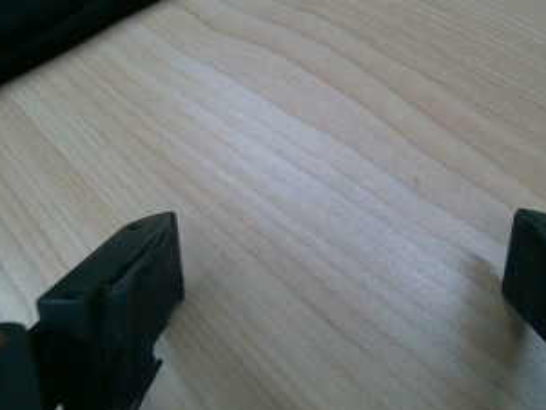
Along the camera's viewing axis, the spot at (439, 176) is 0.114 metres out.
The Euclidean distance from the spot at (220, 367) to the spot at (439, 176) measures 0.080 metres.
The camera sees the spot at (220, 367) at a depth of 0.094 metres.
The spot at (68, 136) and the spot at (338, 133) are 0.086 metres apart.
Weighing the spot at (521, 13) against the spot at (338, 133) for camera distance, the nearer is the spot at (338, 133).
